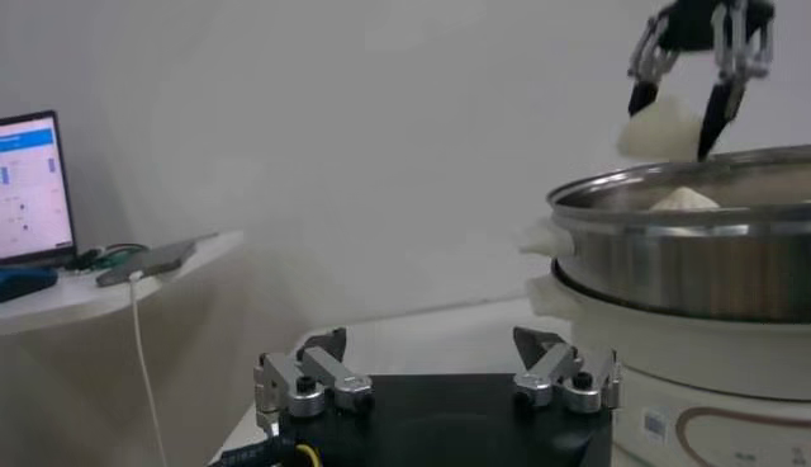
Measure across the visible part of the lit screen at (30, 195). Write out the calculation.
True size ≈ 22.7 cm
Opposite edges: (21, 117), (37, 252)
Apparent size = √((37 − 21)² + (252 − 117)²) = 136 px
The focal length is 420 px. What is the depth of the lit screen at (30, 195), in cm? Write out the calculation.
Distance = focal length × true size ÷ apparent size = 420 × 22.7 ÷ 136 = 70.1 cm
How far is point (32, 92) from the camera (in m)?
0.746
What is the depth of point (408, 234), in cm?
74.4
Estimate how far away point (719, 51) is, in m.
0.322
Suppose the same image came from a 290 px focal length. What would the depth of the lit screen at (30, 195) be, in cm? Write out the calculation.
Distance = focal length × true size ÷ apparent size = 290 × 22.7 ÷ 136 = 48.4 cm
